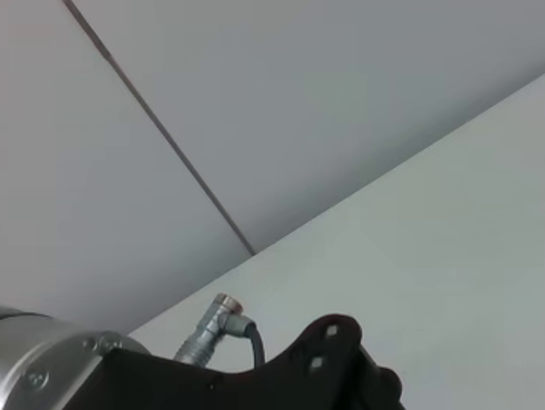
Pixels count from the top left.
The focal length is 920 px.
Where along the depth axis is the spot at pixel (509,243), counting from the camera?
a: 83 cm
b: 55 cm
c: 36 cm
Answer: b: 55 cm
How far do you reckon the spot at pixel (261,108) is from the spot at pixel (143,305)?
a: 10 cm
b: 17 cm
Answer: b: 17 cm
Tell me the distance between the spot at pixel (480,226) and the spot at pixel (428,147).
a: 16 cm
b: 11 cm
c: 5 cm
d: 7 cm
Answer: b: 11 cm
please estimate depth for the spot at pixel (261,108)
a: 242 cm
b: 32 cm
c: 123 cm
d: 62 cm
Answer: d: 62 cm
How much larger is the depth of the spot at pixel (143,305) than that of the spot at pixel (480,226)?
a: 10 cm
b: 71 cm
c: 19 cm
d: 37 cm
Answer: a: 10 cm
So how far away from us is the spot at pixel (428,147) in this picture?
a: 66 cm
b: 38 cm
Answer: a: 66 cm
